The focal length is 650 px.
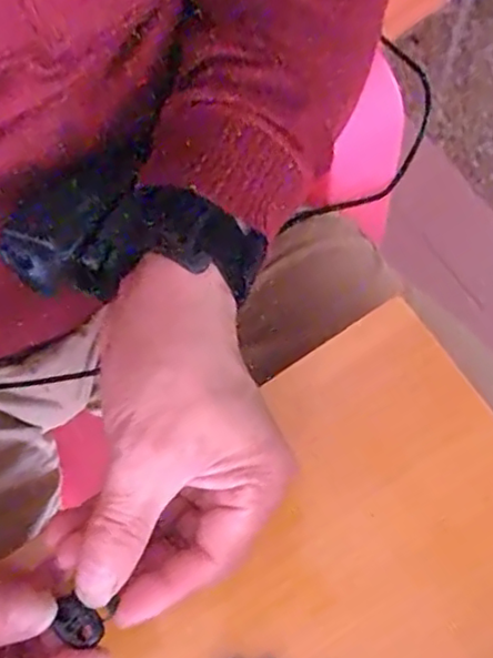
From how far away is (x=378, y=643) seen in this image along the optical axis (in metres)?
0.29

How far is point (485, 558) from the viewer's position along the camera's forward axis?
0.951 ft

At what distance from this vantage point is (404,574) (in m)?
0.30

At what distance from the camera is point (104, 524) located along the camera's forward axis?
0.741 feet

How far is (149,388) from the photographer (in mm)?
225

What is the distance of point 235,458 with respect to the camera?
0.772ft

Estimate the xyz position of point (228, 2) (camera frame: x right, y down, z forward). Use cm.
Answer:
(-0.6, -12.9, 29.9)

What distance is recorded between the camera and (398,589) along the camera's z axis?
30.0 cm

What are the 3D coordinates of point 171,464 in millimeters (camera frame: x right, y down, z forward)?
(-26, 50, 226)

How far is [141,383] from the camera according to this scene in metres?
0.23

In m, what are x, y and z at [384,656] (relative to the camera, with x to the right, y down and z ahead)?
(0.067, 0.159, 0.284)

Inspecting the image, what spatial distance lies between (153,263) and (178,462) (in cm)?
7.3

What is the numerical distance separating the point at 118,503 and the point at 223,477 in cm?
4.0

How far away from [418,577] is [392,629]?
0.03 meters

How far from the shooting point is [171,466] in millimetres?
227
